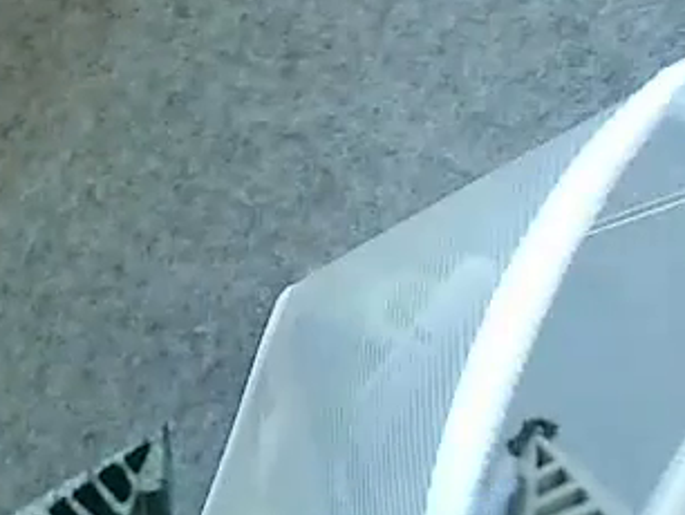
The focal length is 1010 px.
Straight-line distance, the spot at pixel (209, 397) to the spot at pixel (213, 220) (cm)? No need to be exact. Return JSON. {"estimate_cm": 7}
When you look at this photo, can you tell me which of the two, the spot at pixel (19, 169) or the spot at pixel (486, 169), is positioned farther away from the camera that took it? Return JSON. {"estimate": "spot at pixel (19, 169)"}
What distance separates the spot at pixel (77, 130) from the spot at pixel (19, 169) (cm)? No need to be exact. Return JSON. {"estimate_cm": 3}
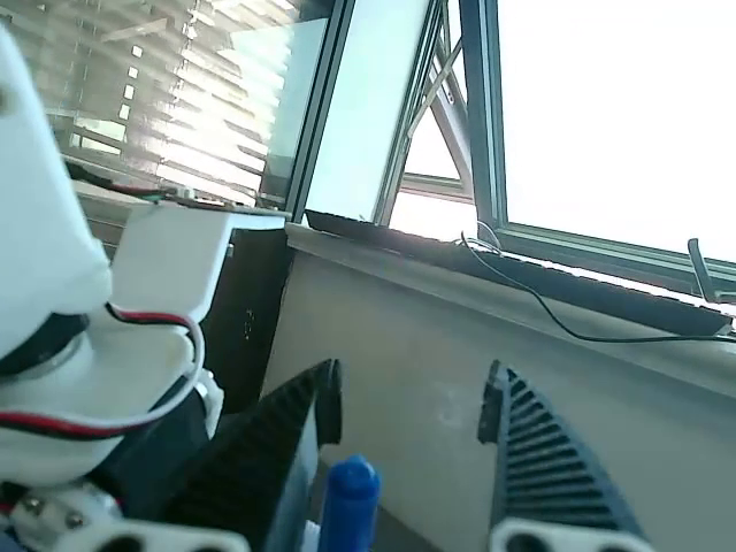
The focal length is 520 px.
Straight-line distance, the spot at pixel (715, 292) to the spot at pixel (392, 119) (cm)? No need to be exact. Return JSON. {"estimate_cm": 52}
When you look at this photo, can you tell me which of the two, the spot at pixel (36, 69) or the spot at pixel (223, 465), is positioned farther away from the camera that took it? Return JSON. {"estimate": "spot at pixel (36, 69)"}
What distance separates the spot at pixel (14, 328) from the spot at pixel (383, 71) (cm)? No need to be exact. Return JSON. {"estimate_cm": 74}
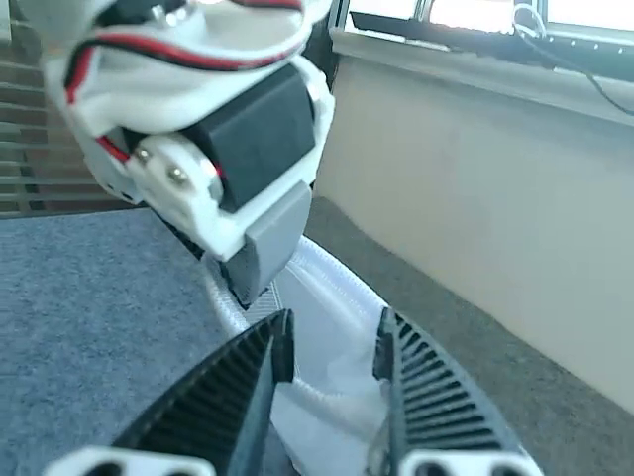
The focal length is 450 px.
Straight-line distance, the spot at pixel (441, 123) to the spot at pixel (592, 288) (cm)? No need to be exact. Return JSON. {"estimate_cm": 24}
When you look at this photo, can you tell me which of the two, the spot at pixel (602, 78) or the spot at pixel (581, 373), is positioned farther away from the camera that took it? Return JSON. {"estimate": "spot at pixel (581, 373)"}
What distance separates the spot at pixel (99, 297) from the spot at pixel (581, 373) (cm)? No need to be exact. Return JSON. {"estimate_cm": 46}
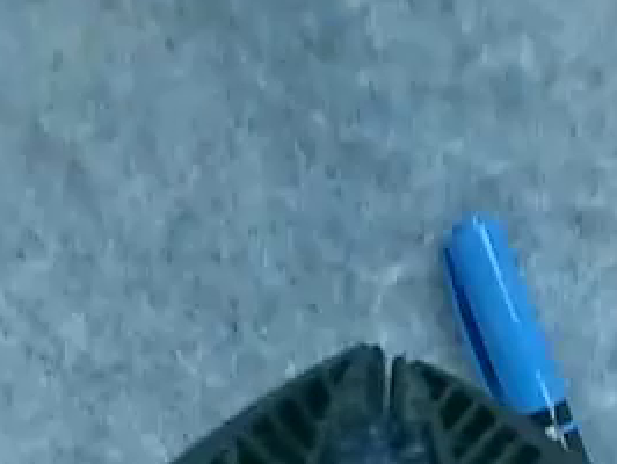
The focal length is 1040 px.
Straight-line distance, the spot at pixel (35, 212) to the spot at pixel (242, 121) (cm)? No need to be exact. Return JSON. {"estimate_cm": 5}
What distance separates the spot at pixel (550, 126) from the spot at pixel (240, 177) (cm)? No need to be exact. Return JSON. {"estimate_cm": 7}
